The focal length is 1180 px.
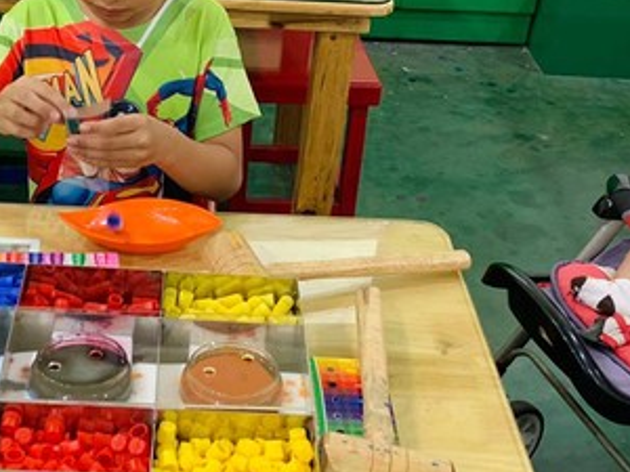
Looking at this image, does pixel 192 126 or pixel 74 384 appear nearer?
pixel 74 384

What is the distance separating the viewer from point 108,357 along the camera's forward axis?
113cm

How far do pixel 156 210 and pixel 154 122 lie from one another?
128 mm

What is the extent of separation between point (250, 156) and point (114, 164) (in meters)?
1.28

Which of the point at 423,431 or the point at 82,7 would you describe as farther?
the point at 82,7

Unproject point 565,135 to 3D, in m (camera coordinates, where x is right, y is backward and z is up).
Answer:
(0.79, -3.75, 0.32)

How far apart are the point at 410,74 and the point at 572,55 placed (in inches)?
22.8

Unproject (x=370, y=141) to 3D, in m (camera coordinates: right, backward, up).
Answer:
(0.17, -3.56, 0.28)

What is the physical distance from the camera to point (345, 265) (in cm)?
140

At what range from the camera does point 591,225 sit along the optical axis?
326cm

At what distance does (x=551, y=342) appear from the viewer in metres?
1.92

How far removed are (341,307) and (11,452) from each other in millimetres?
472

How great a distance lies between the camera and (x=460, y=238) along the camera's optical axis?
312 centimetres

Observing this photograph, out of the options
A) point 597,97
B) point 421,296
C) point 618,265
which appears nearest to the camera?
point 421,296

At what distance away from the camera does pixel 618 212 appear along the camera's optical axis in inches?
77.1

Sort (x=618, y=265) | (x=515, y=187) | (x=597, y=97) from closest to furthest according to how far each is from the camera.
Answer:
(x=618, y=265)
(x=515, y=187)
(x=597, y=97)

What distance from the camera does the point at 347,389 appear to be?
123 centimetres

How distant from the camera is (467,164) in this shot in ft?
11.5

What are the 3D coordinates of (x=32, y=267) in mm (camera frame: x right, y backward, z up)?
(-306, -1269, -34)

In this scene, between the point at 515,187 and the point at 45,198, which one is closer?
the point at 45,198

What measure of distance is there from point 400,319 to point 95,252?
370 mm

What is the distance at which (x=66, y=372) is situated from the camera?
111 centimetres

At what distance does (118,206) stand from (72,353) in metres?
0.36
